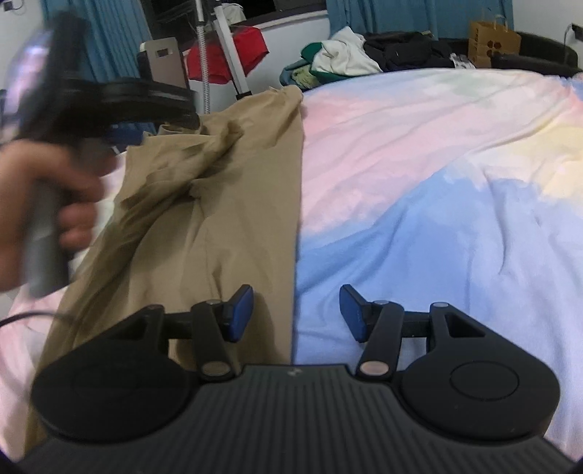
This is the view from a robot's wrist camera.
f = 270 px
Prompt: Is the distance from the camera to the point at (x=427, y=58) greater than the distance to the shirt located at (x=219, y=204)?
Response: Yes

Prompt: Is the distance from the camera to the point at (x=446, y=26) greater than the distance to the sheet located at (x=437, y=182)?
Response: Yes

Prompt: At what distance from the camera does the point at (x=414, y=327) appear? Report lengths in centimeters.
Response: Approximately 8.4 centimeters

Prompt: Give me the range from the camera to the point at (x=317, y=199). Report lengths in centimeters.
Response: Approximately 23.1 centimeters

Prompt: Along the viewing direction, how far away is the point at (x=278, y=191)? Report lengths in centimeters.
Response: Approximately 23.6 centimeters

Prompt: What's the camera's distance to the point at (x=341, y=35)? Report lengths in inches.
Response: Approximately 41.4 inches

